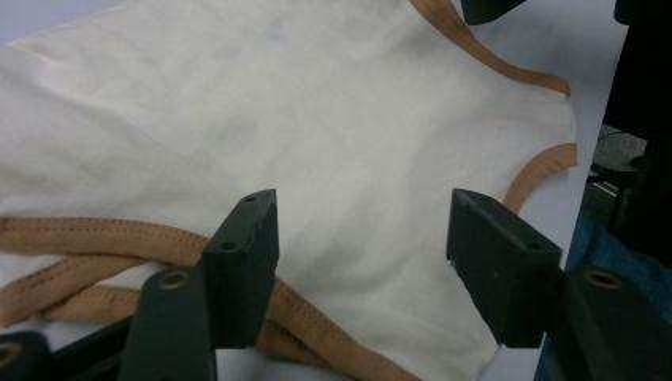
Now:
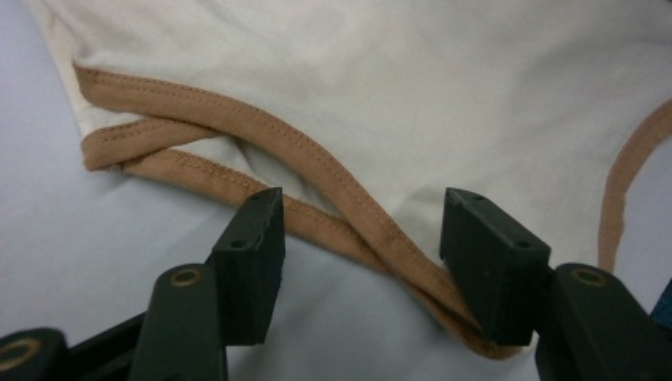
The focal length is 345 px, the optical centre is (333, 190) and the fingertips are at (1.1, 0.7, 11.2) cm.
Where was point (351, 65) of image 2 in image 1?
[267, 170]
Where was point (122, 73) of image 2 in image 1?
[36, 217]
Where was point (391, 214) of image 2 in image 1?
[322, 310]
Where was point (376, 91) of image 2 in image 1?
[293, 191]
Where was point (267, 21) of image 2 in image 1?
[183, 138]
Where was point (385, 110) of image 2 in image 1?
[304, 208]
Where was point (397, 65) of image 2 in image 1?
[308, 164]
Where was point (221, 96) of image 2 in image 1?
[145, 223]
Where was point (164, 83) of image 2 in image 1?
[83, 219]
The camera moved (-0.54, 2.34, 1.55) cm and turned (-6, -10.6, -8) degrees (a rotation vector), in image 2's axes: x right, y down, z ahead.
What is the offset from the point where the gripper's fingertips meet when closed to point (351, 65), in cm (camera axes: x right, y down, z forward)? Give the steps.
Same point in image 1: (267, 170)
Lens distortion: small
Without the rotation = (267, 170) rotated by (6, 10.6, 8) degrees = (337, 130)
Shift in y = 130 - 65 = 65 px
Pixels from centre = 130 - 190 = -60 px
Depth = (focal length * move down - pixels from centre * move ahead) / shift = (345 * 2.34 - (-60) * 1.55) / 65 = (807.3 - (-93)) / 65 = 900.3 / 65 = 13.9 cm
Right of the camera = (x - centre x) * depth / focal length = (351 - 333) * 13.9 / 345 = 0.7 cm
Down from the camera = (y - centre y) * depth / focal length = (65 - 190) * 13.9 / 345 = -5.0 cm
Offset = (right, down, depth) - fingertips = (0.7, -5.0, 13.9) - (1.1, 0.7, 11.2) = (-0.4, -5.7, 2.7) cm
Between the fingers? no
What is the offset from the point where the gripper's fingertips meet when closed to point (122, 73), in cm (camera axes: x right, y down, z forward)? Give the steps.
Same point in image 1: (36, 217)
Lens distortion: small
Without the rotation = (36, 217) rotated by (6, 10.6, 8) degrees = (134, 147)
Shift in y = 147 - 73 = 74 px
Pixels from centre = 147 - 190 = -43 px
Depth = (focal length * move down - pixels from centre * move ahead) / shift = (345 * 2.34 - (-43) * 1.55) / 74 = (807.3 - (-66.65)) / 74 = 873.95 / 74 = 11.8 cm
Right of the camera = (x - centre x) * depth / focal length = (122 - 333) * 11.8 / 345 = -7.2 cm
Down from the camera = (y - centre y) * depth / focal length = (73 - 190) * 11.8 / 345 = -4.0 cm
Offset = (right, down, depth) - fingertips = (-7.2, -4.0, 11.8) - (1.1, 0.7, 11.2) = (-8.3, -4.7, 0.6) cm
Between the fingers? no
